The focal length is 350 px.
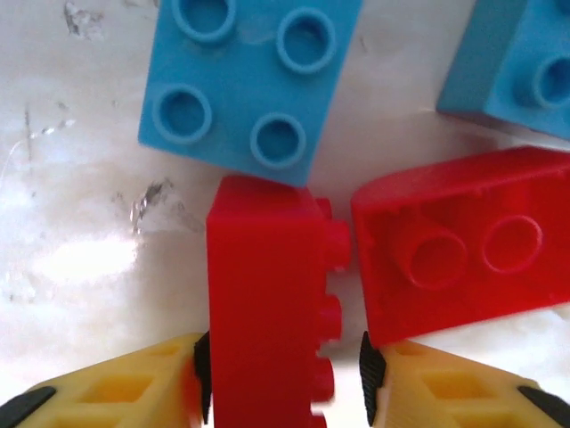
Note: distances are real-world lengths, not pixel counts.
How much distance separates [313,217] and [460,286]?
0.040 metres

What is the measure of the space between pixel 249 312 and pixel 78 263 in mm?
52

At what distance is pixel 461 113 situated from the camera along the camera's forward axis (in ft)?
0.248

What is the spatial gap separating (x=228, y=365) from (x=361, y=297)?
0.045 metres

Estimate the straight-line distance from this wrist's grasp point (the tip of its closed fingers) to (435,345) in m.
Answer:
0.046

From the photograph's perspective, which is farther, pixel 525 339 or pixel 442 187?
pixel 525 339

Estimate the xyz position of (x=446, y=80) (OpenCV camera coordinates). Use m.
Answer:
(0.037, -0.032, 0.080)

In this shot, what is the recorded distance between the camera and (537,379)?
0.371 ft

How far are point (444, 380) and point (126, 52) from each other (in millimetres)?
94

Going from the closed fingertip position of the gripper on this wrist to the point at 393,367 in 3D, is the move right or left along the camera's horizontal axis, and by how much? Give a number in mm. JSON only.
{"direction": "right", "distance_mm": 21}

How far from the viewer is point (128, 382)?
0.070m

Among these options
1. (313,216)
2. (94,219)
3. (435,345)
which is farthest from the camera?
(435,345)

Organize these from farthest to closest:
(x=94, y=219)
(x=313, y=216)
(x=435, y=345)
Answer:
1. (x=435, y=345)
2. (x=94, y=219)
3. (x=313, y=216)

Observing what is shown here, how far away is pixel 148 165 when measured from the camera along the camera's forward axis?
0.267 ft

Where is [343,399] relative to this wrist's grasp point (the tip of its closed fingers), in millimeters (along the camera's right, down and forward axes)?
(18, 22, 16)

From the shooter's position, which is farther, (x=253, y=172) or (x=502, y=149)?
(x=502, y=149)

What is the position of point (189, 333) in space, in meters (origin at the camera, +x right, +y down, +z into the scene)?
(-0.024, 0.029, 0.088)

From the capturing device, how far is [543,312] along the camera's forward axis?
4.13 inches

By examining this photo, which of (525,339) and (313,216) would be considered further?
(525,339)

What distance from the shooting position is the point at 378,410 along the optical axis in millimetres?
79

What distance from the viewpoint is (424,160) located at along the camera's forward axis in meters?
0.086

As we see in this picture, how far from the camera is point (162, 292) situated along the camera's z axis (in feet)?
0.303

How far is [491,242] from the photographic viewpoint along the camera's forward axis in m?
0.073

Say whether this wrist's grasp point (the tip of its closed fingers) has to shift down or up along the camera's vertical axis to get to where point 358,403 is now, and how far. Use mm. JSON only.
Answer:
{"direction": "down", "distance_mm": 23}

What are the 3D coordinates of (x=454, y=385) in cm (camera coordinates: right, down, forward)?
(3.4, 3.4, 7.0)

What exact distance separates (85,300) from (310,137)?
7.3 cm

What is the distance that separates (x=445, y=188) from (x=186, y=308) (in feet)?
0.231
